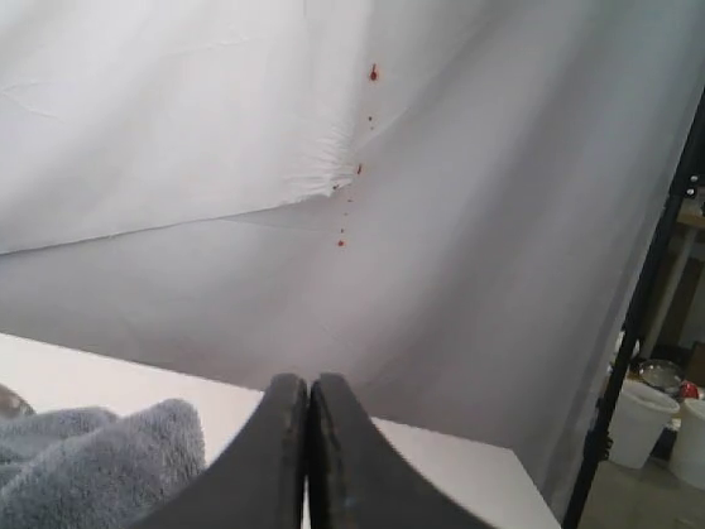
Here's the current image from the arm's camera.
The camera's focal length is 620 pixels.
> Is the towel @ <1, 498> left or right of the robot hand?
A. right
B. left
B
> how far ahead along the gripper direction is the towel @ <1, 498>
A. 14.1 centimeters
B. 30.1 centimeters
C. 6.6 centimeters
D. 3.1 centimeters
A
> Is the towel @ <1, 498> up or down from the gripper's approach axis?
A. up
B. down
B
